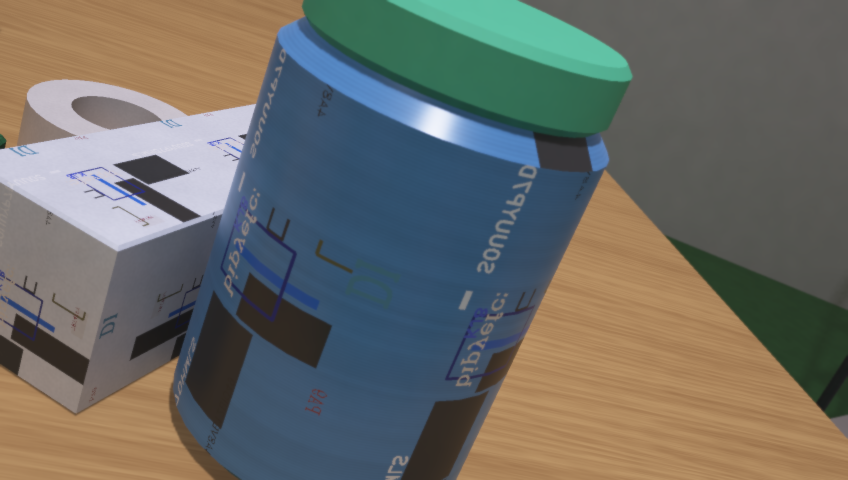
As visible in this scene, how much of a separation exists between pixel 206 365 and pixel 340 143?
0.207ft

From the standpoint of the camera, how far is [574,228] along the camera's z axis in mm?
188

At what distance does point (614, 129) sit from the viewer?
3.543 m

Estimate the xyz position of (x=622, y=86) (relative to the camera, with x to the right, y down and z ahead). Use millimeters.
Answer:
(39, -30, 174)

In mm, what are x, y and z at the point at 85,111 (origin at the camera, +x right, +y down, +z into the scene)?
(-123, -47, 321)

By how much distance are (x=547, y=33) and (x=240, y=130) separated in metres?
0.121

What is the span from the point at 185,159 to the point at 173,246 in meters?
0.041

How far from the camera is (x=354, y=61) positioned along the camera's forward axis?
16.5 centimetres

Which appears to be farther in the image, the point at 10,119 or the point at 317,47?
the point at 10,119

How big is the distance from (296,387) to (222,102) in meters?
0.273

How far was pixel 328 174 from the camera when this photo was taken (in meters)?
0.166

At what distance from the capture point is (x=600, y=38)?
343.1cm

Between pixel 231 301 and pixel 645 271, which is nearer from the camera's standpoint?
pixel 231 301

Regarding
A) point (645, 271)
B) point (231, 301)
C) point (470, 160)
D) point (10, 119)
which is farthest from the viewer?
point (645, 271)

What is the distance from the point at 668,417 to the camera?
302 millimetres

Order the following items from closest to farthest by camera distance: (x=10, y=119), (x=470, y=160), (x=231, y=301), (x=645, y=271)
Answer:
(x=470, y=160), (x=231, y=301), (x=10, y=119), (x=645, y=271)

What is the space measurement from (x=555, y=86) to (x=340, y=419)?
3.13 inches

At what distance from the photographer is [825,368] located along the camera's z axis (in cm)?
294.3

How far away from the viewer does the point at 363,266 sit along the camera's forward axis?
6.63 inches

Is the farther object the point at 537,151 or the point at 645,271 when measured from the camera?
the point at 645,271

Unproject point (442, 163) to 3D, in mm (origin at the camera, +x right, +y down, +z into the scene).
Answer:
(3, -14, 160)

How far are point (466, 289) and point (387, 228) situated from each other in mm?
21

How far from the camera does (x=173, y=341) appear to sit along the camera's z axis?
0.738 feet
